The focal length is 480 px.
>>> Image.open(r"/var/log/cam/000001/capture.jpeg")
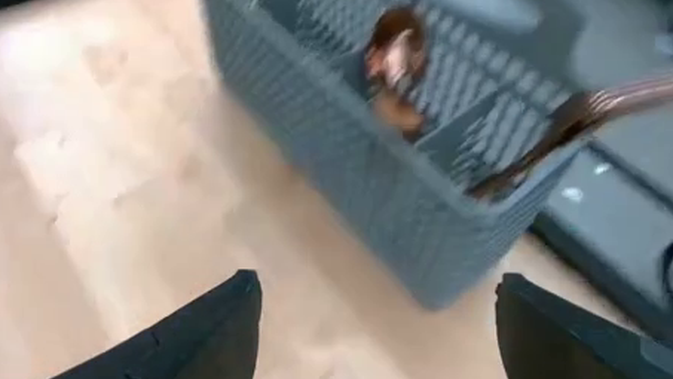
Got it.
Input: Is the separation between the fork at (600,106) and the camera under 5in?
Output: No
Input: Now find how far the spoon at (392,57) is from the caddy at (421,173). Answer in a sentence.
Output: They're about 4in apart.
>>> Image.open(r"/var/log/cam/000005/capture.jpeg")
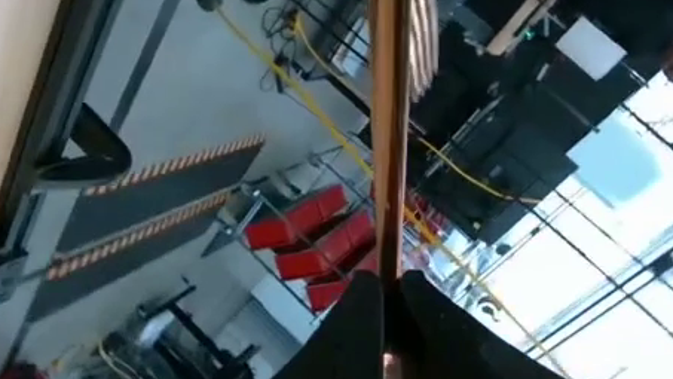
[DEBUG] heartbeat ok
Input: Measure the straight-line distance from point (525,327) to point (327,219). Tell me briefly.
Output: roughly 70in
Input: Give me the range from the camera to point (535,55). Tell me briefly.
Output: 96in or so.
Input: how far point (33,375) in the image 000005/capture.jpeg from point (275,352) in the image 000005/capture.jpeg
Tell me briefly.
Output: Roughly 105in in a straight line.
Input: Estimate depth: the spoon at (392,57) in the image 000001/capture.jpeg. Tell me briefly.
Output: 13in from the camera.
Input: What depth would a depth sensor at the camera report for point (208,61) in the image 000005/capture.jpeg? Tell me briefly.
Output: Estimated at 82in.
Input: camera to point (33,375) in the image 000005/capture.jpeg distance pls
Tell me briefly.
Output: Around 113in.
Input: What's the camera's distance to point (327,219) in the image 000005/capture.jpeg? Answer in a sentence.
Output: Its depth is about 153in.
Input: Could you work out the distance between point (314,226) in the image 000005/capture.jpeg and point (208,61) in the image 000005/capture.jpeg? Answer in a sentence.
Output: It comes to 75in.
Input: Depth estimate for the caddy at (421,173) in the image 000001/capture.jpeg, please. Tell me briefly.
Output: Close to 11in.
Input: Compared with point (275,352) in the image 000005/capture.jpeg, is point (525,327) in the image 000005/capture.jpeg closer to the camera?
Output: Yes
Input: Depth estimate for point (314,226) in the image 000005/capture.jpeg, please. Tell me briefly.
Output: About 147in from the camera.
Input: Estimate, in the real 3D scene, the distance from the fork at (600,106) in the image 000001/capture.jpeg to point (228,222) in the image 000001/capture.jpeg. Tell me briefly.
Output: Around 11in.
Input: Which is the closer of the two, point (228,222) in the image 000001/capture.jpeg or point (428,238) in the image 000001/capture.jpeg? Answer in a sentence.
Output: Point (428,238) in the image 000001/capture.jpeg is nearer.
